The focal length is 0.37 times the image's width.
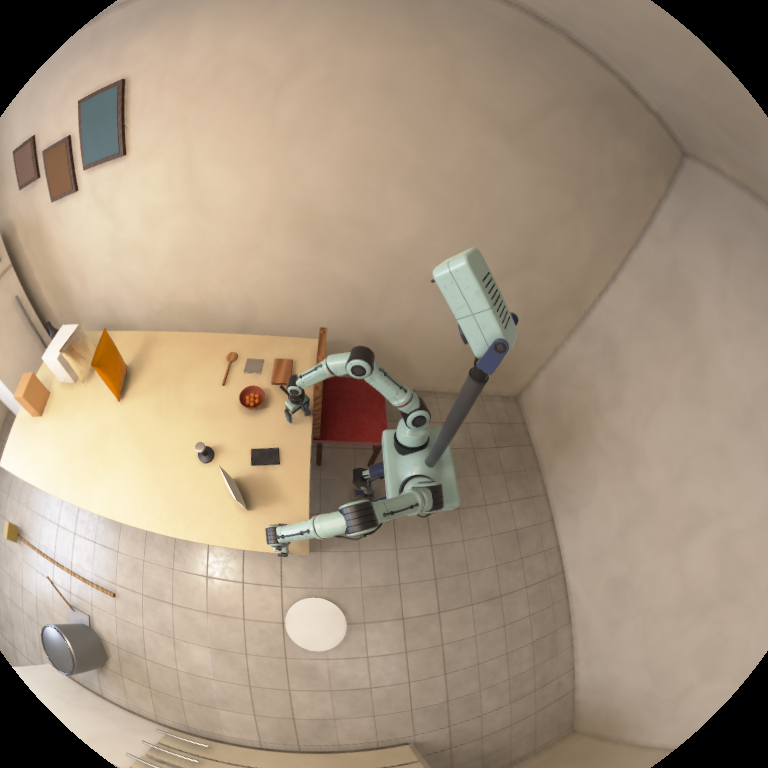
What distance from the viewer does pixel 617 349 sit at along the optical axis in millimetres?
1540

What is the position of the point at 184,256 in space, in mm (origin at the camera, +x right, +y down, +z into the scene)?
(-1155, -738, 1229)

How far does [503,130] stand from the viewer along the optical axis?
2.788 ft

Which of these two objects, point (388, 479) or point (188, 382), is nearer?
point (388, 479)

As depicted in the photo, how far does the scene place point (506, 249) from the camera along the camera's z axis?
4.629 ft

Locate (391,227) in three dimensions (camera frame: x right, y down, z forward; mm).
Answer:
(39, -804, 1296)

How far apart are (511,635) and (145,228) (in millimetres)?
3560

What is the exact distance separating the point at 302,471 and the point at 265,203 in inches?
50.44

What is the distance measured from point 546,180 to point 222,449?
6.837 feet

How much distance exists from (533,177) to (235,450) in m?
1.973

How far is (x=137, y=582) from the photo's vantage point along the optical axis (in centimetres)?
100.7

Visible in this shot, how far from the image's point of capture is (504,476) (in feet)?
7.050

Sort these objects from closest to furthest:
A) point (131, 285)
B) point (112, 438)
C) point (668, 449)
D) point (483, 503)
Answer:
1. point (112, 438)
2. point (668, 449)
3. point (131, 285)
4. point (483, 503)

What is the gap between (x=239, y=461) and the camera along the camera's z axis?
108.0 cm

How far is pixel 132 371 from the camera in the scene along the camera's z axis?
3.815ft

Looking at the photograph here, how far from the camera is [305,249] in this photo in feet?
4.432

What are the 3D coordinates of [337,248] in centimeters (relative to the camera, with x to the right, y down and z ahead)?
(-24.8, -72.2, 137.0)

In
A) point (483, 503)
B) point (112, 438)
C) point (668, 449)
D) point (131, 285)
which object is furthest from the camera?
point (483, 503)

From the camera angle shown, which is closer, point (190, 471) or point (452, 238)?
point (190, 471)

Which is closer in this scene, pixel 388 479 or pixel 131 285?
pixel 388 479

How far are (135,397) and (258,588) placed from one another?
132.2 cm

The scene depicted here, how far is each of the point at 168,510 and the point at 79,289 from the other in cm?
186.9

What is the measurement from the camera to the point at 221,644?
0.978 m
